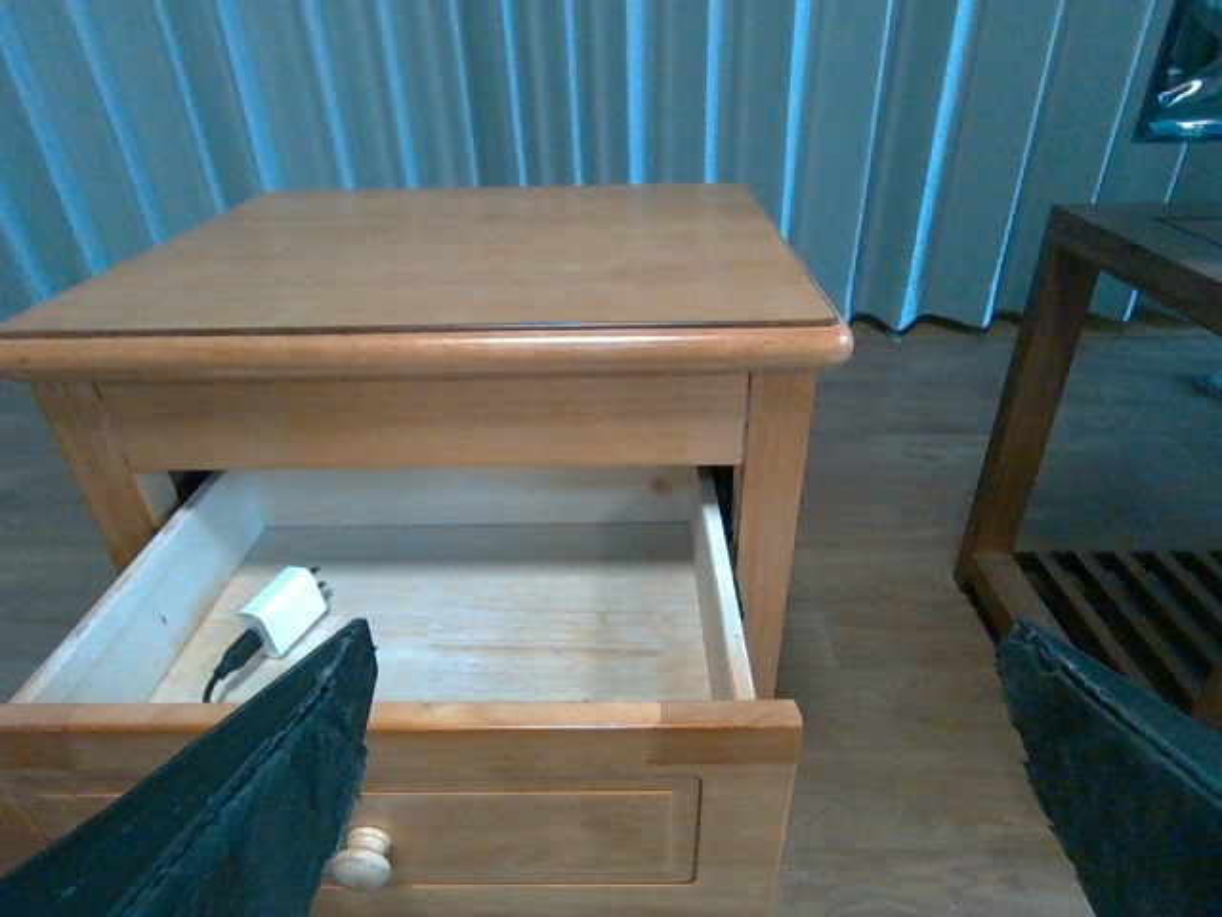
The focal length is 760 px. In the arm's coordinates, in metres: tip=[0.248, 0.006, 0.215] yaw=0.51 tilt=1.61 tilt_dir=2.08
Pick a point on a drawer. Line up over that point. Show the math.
Drawer: pixel (579, 755)
Going straight down, the gripper lands at: (670, 877)
Offset right in the picture ≈ -0.027 m
Offset up in the picture ≈ 0.133 m
Picture right, in the arm's axes = (cos(yaw), sin(yaw)) = (cos(0.51), sin(0.51)) = (0.873, 0.488)
Picture up, in the arm's axes = (-sin(yaw), cos(yaw)) = (-0.488, 0.873)
Move = offset right · picture right + offset up · picture up = -0.027 · (0.873, 0.488) + 0.133 · (-0.488, 0.873) = (-0.088, 0.103) m
Target = tip + move = (0.248, 0.006) + (-0.088, 0.103) = (0.160, 0.109) m
Distance to move = √((-0.088)² + 0.103²) = 0.135 m
Lined up to begin with (within 0.02 m)? 0.135 ≥ 0.02, so no
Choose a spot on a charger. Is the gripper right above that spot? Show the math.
Charger: pixel (291, 602)
Going straight down, the gripper lands at: (670, 877)
Offset right in the picture ≈ -0.214 m
Offset up in the picture ≈ 0.297 m
Picture right, in the arm's axes = (cos(yaw), sin(yaw)) = (cos(0.51), sin(0.51)) = (0.873, 0.488)
Picture up, in the arm's axes = (-sin(yaw), cos(yaw)) = (-0.488, 0.873)
Move = offset right · picture right + offset up · picture up = -0.214 · (0.873, 0.488) + 0.297 · (-0.488, 0.873) = (-0.332, 0.155) m
Target = tip + move = (0.248, 0.006) + (-0.332, 0.155) = (-0.084, 0.161) m
Distance to move = √((-0.332)² + 0.155²) = 0.366 m
Lined up (within 0.02 m)? 0.366 ≥ 0.02, so no
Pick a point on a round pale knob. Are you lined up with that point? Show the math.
Round pale knob: pixel (358, 868)
Going straight down, the gripper lands at: (670, 877)
Offset right in the picture ≈ -0.119 m
Offset up in the picture ≈ 0.118 m
Picture right, in the arm's axes = (cos(yaw), sin(yaw)) = (cos(0.51), sin(0.51)) = (0.873, 0.488)
Picture up, in the arm's axes = (-sin(yaw), cos(yaw)) = (-0.488, 0.873)
Move = offset right · picture right + offset up · picture up = -0.119 · (0.873, 0.488) + 0.118 · (-0.488, 0.873) = (-0.161, 0.045) m
Target = tip + move = (0.248, 0.006) + (-0.161, 0.045) = (0.087, 0.051) m
Distance to move = √((-0.161)² + 0.045²) = 0.167 m
Lined up (within 0.02 m)? 0.167 ≥ 0.02, so no
